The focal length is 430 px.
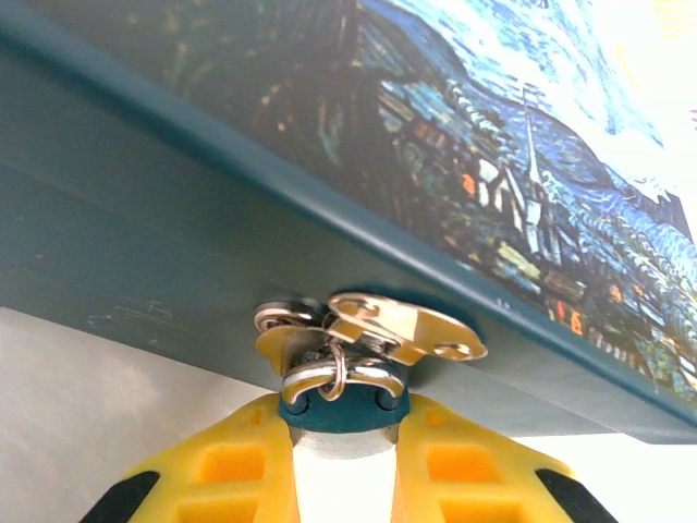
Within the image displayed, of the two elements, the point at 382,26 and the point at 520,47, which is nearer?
the point at 382,26

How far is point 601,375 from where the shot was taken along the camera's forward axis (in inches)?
2.45

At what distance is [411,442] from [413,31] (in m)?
0.07

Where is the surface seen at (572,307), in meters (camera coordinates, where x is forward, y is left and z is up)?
(0.064, -0.035, -0.007)

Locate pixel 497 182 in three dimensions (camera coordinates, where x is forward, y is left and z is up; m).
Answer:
(0.069, -0.025, 0.013)

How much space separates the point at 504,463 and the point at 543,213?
41 mm

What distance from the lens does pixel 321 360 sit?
7.6 cm

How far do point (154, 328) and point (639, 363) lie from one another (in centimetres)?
9.2

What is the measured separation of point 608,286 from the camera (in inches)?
2.87

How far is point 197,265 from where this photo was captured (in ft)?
0.22

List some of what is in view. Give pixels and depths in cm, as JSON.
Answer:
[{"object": "padlock", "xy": [327, 412], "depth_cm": 8.0}, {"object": "tin box", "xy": [196, 218], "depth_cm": 4.7}, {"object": "brass hasp", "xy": [402, 327], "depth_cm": 5.8}]

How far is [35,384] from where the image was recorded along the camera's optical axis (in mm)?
92

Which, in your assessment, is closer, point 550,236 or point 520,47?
point 550,236

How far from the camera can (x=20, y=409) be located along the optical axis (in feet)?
0.29

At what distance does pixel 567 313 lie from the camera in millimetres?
62

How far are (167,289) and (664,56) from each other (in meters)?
0.60

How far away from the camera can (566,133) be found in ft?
0.31

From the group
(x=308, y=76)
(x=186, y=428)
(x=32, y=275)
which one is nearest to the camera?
(x=308, y=76)
